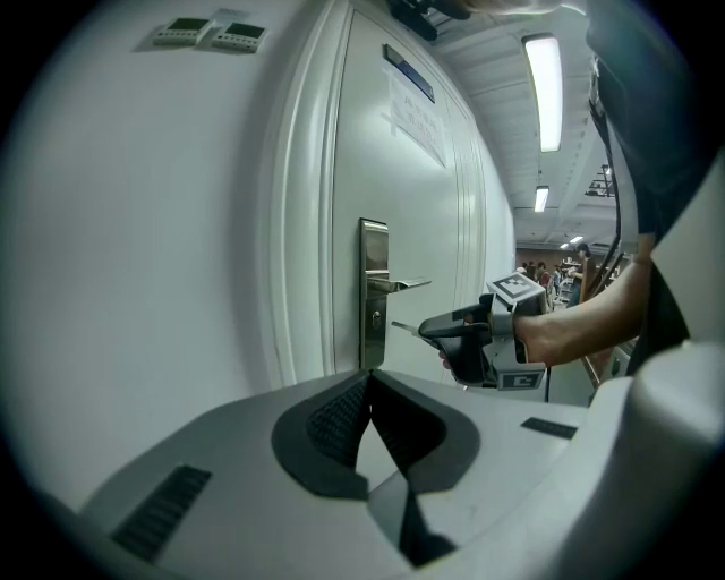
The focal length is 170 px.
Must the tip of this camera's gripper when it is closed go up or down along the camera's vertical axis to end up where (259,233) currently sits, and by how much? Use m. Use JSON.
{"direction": "up", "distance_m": 0.120}

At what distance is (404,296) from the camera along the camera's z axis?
1.430 feet

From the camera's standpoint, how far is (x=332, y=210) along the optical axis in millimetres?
272

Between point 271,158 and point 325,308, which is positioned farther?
point 325,308

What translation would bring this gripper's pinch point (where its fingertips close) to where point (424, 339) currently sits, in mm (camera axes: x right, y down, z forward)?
(88, 29, 151)

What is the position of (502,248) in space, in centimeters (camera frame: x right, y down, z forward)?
(154.7, -44.6, 159.7)

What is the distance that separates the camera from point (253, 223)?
18.1 centimetres

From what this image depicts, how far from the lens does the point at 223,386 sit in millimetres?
173

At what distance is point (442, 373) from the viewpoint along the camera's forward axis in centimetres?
72.6

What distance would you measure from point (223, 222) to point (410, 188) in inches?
16.41

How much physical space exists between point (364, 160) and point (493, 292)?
0.33 m

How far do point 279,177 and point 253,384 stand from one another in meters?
0.28

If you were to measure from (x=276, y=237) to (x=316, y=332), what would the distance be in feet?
0.52

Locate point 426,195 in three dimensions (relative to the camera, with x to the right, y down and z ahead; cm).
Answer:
(18.3, -27.6, 45.6)

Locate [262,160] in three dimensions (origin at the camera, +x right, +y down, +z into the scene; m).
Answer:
(-0.131, -0.164, 0.169)

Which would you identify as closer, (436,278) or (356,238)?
(356,238)

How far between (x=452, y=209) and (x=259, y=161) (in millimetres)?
648

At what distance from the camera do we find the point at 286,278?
21.1 cm

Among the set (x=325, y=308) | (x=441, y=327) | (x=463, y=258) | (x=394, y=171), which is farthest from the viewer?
(x=463, y=258)

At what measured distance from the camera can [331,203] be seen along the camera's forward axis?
265mm

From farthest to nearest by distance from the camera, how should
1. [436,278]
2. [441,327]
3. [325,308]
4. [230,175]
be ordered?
[436,278] → [325,308] → [441,327] → [230,175]

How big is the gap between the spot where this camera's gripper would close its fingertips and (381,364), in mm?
311

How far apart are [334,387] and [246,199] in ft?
0.74

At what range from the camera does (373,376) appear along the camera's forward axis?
0.09 metres

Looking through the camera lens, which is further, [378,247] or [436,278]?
[436,278]

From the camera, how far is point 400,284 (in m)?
0.31

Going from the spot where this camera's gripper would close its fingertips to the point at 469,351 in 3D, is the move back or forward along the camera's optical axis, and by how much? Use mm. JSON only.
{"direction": "forward", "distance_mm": 104}
